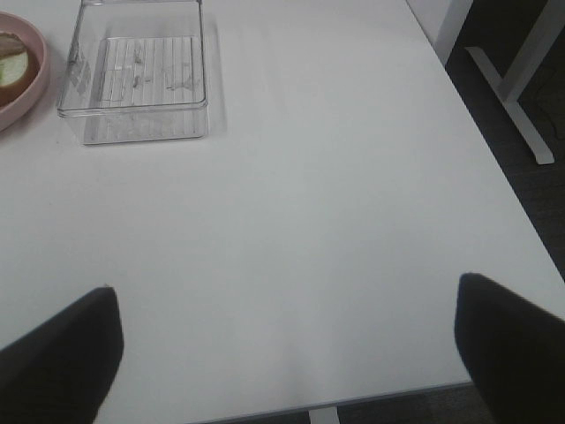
pixel x=341, y=144 distance from viewpoint (cm): 44.9
estimated depth of pixel x=428, y=69 (cm): 52.4
range pixel x=341, y=144 to pixel x=398, y=295 (cm): 16.5
range to pixel x=398, y=295 (cm): 35.7
further back: pixel x=440, y=405 or pixel x=231, y=236: pixel x=440, y=405
pixel x=444, y=230 camera depth (cm): 39.5
depth at pixel x=120, y=157 (cm): 42.5
spatial distance pixel x=428, y=69 to pixel x=444, y=230 (cm): 22.4
